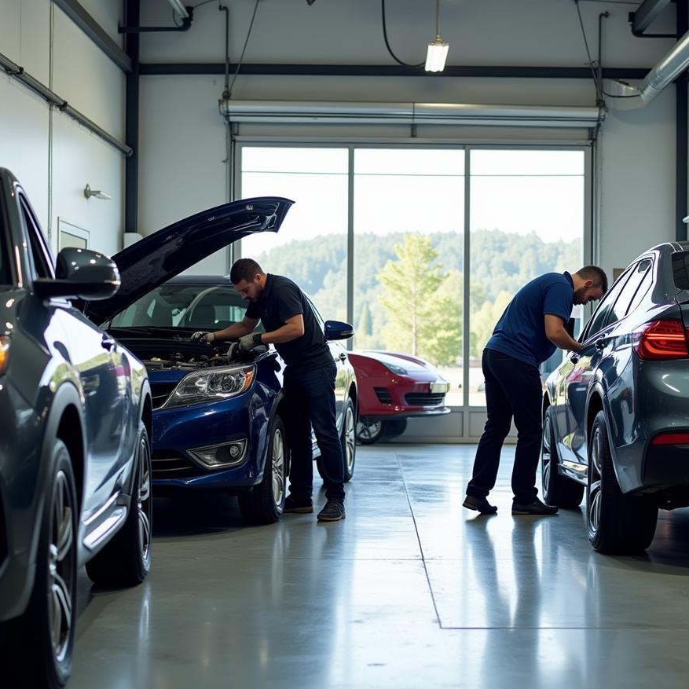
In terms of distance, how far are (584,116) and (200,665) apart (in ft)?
43.7

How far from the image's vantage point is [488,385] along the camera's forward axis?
7.70 metres

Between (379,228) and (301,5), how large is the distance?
326cm

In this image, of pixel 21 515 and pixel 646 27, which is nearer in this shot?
pixel 21 515

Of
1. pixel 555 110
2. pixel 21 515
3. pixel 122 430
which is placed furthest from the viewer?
pixel 555 110

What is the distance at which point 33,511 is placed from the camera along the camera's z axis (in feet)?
9.61

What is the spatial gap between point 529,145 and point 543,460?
8711mm

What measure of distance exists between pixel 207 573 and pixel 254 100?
11.3 meters

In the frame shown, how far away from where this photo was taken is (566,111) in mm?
15793

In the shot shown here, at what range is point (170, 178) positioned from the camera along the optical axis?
16.3 m

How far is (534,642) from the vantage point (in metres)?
4.14

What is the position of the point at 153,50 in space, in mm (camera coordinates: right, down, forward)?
(-2658, -4092, 16307)

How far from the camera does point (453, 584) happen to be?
532 cm

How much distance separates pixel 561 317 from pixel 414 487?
9.16 feet

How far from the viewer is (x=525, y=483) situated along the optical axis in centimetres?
766

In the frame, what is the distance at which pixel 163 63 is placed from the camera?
16292 mm

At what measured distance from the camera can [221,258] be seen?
1614cm

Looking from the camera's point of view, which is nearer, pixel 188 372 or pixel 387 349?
pixel 188 372

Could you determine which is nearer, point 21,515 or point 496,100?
point 21,515

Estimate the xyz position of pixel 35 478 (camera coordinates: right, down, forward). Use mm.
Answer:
(-771, 336, 2935)

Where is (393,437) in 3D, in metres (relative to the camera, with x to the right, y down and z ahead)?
(0.65, 1.23, 15.48)

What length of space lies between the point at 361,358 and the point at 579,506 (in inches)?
221

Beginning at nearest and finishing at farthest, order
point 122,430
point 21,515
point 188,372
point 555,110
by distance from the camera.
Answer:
point 21,515 < point 122,430 < point 188,372 < point 555,110
